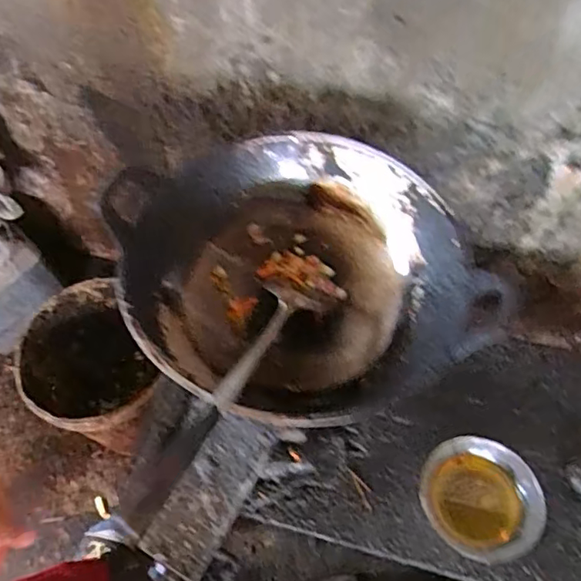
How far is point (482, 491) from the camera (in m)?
0.74
